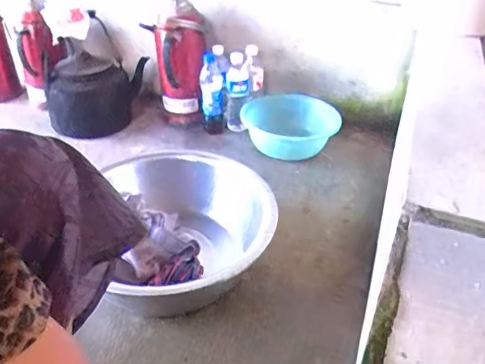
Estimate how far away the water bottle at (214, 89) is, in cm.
135.2
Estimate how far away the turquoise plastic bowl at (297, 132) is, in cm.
130.0
